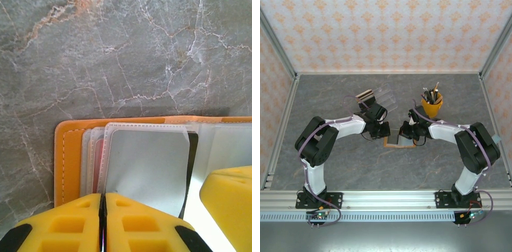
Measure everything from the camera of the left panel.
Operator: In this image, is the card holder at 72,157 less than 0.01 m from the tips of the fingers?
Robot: no
